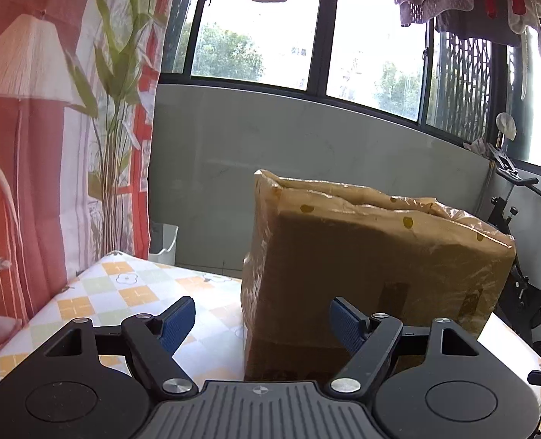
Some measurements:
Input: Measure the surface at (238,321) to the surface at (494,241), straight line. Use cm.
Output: 35.9
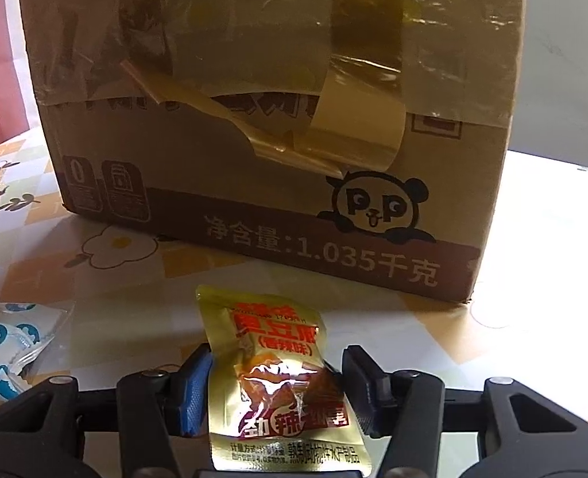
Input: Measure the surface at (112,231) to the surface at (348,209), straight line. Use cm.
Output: 17.0
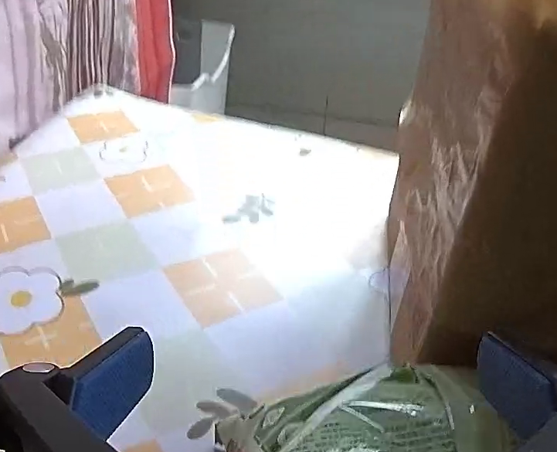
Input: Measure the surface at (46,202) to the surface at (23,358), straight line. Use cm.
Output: 14.2
